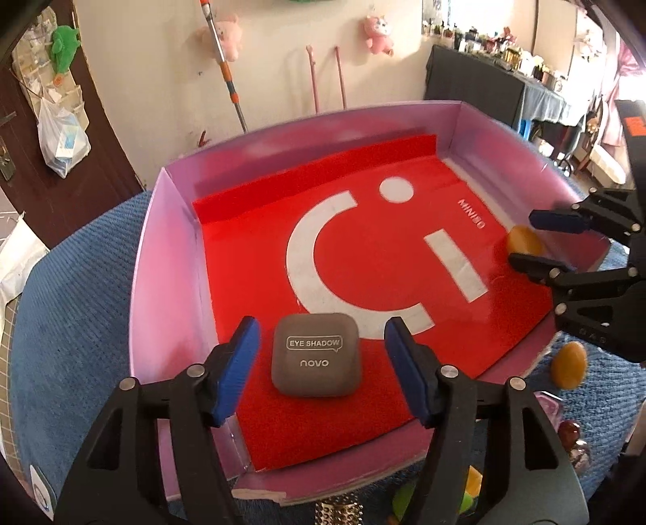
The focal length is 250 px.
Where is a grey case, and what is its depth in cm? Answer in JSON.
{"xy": [315, 360], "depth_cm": 12.4}
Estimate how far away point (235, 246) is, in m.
0.196
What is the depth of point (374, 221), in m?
0.203
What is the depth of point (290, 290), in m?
0.172
